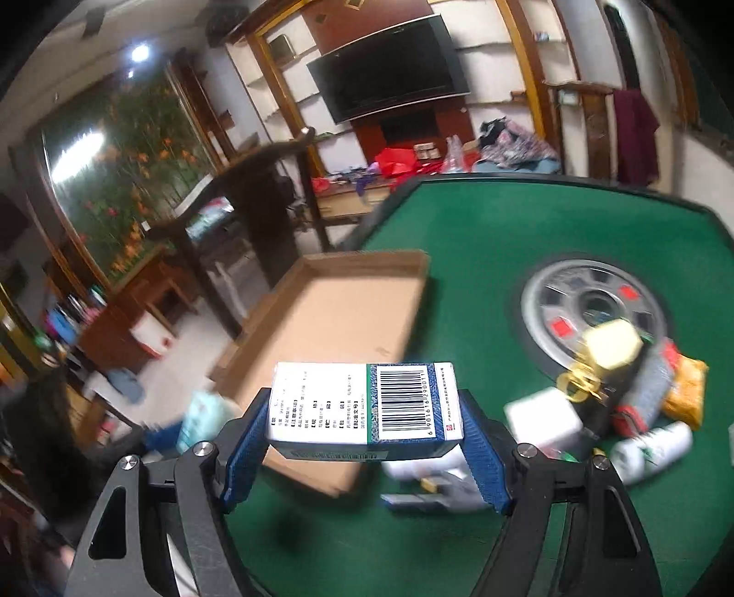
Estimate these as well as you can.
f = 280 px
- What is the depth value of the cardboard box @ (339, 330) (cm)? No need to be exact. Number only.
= 36
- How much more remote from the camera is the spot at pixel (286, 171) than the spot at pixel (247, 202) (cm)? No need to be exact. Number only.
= 232
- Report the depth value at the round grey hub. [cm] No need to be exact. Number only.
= 24
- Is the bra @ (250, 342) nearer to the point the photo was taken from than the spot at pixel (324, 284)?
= can't see any bra
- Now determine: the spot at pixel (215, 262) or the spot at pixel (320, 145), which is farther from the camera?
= spot at pixel (320, 145)
